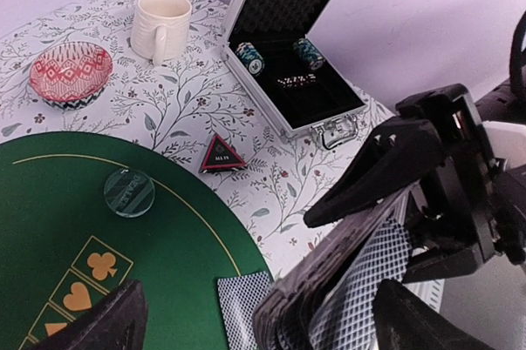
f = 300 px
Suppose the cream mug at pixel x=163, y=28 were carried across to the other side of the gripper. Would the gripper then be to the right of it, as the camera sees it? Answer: no
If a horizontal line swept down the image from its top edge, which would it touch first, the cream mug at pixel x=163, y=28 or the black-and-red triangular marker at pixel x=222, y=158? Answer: the cream mug
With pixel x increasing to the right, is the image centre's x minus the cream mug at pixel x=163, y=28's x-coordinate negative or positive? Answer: positive
